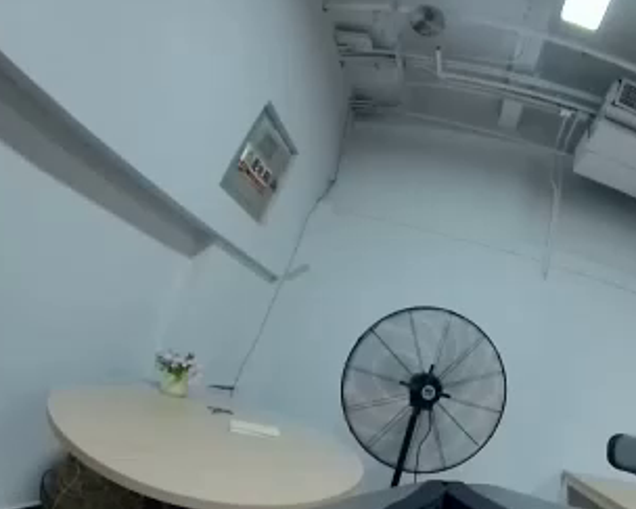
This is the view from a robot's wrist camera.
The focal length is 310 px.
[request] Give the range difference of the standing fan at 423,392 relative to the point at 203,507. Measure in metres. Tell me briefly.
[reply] It's 0.85 metres deeper.
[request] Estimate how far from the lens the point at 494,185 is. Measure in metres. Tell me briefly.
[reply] 2.21 metres or so.
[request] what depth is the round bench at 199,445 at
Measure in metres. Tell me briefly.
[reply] Estimated at 0.79 metres.
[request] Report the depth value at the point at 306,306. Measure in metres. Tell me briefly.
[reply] 2.32 metres or so.
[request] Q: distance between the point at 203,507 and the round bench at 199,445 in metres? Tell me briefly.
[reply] Approximately 0.31 metres.
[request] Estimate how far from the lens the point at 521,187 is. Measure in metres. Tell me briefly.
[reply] Around 2.14 metres.
